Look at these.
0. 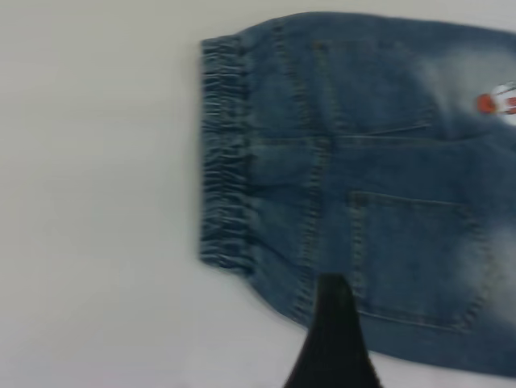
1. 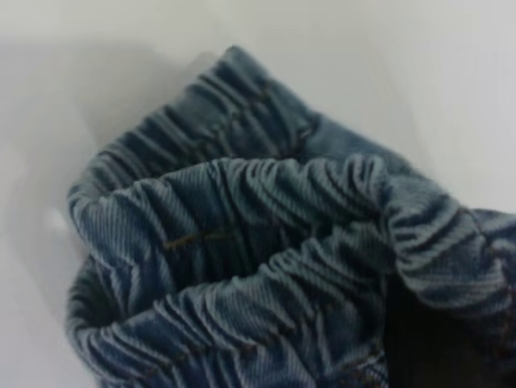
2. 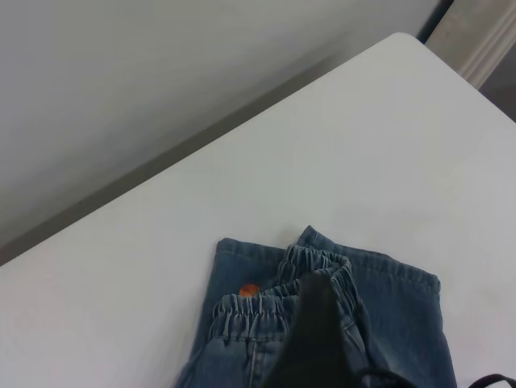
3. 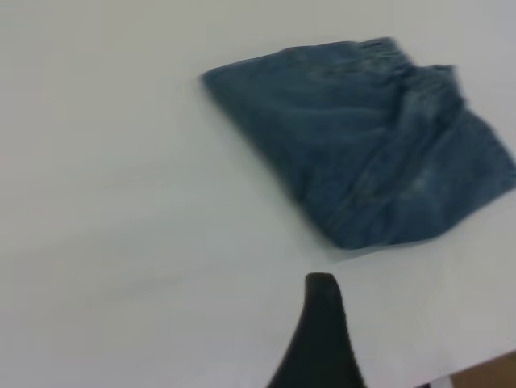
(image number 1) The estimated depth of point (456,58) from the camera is ten inches.
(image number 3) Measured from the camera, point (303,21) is twenty-six inches away.
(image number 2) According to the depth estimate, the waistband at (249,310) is eighteen inches from the camera.
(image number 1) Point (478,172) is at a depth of ten inches.
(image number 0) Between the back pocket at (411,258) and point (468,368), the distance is four inches.
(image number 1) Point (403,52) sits nine inches from the camera.
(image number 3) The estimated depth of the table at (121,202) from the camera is nineteen inches.
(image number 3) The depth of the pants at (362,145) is twenty-two inches.
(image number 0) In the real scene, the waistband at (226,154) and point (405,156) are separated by seven inches, point to point.
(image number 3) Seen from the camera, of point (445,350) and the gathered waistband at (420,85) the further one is the gathered waistband at (420,85).
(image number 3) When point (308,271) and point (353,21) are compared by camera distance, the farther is point (353,21).
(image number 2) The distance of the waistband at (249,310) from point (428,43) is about thirty-five inches.
